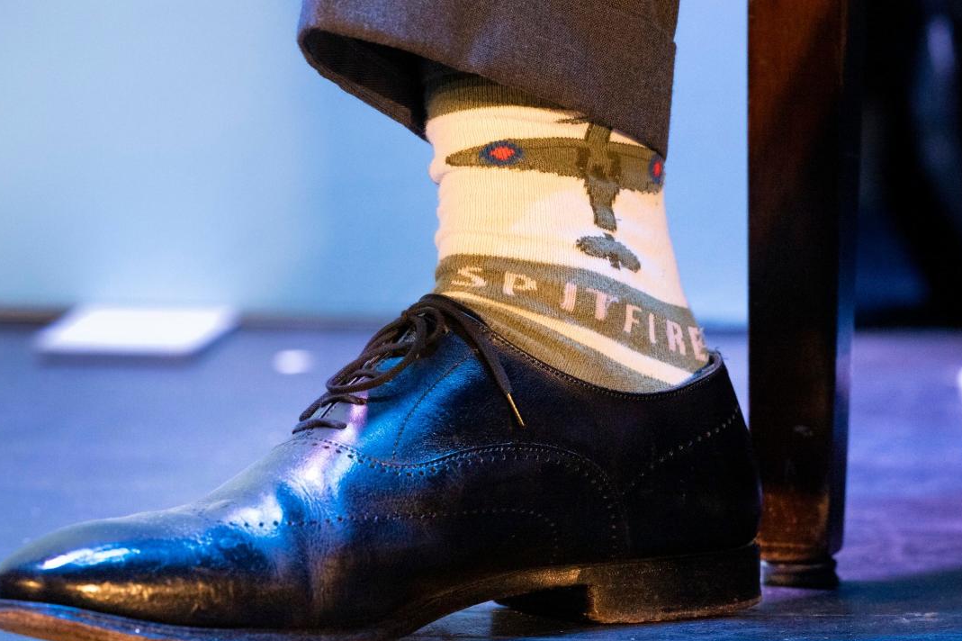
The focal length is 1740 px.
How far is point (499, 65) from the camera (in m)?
0.642
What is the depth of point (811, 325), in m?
0.743
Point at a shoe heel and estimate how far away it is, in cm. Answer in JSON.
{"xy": [652, 588], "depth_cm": 66.0}
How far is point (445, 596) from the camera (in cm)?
62.4
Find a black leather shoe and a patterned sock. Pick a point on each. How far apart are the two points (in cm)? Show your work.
Black leather shoe: at (424, 513), depth: about 61.9 cm
Patterned sock: at (558, 237), depth: about 67.5 cm
Offset in the image plane: about 11.4 cm
Depth offset = 67.5 - 61.9 = 5.6 cm
Straight-line distance = sqrt(offset in the image plane^2 + depth offset^2) = sqrt(11.4^2 + 5.6^2) = 12.7 cm
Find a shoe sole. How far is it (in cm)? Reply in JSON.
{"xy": [516, 588], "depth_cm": 64.0}
